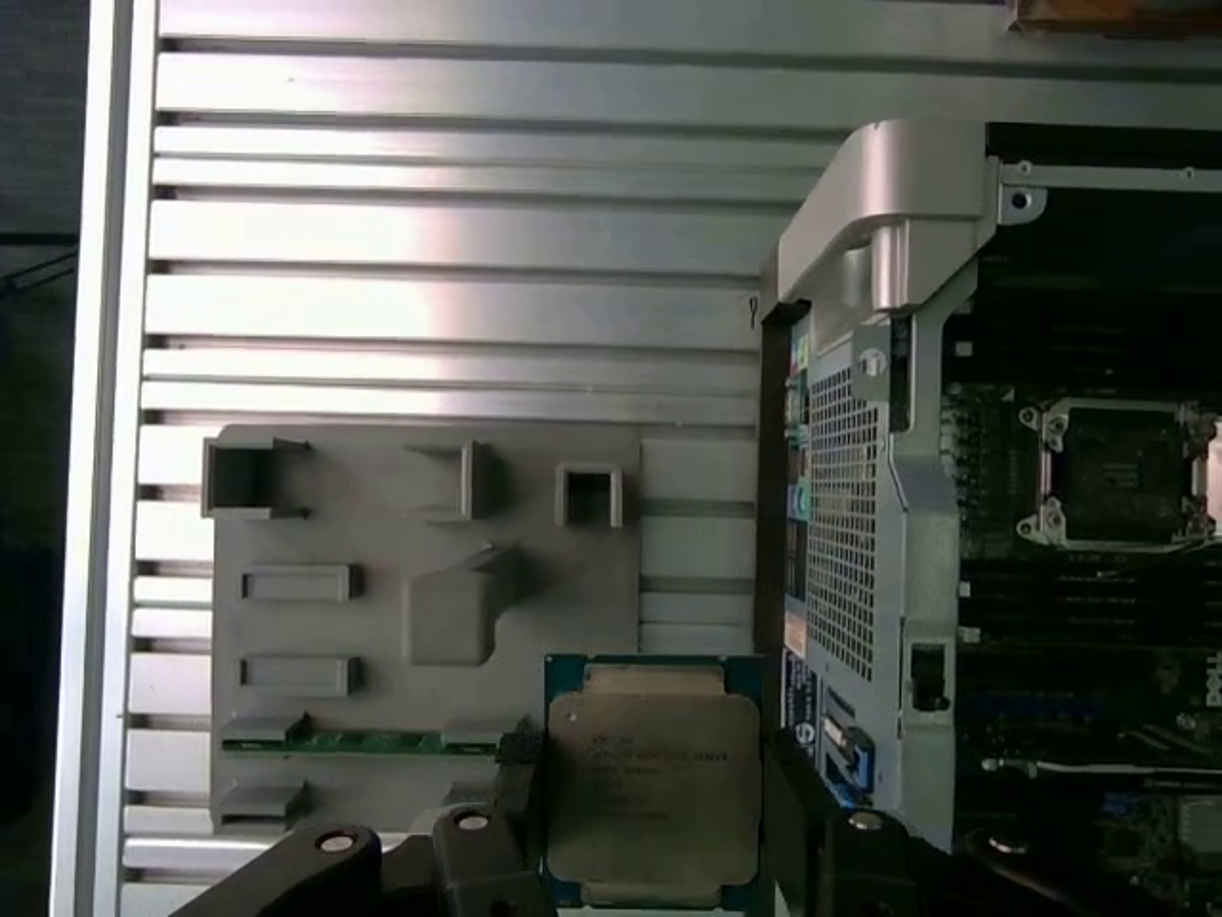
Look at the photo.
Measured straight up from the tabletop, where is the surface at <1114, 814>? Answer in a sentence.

Measured up from the tabletop, the surface at <1114, 814> is at 2.4 cm.

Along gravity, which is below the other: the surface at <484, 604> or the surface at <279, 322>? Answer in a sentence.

The one that's lower is the surface at <279, 322>.

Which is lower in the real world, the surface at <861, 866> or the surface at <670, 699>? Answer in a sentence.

Of the surface at <861, 866> and the surface at <670, 699>, the surface at <670, 699> is lower.

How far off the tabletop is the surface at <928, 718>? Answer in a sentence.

Relative to the tabletop, the height of the surface at <928, 718> is 16.8 cm.

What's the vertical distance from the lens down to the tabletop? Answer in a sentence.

The camera is 39.4 cm above the tabletop.

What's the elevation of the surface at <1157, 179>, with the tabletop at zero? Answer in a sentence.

Relative to the tabletop, the height of the surface at <1157, 179> is 16.9 cm.

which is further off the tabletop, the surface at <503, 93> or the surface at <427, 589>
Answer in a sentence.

Of the surface at <503, 93> and the surface at <427, 589>, the surface at <427, 589> is higher.

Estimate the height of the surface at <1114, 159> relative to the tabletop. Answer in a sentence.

The surface at <1114, 159> is 16.9 cm above the tabletop.

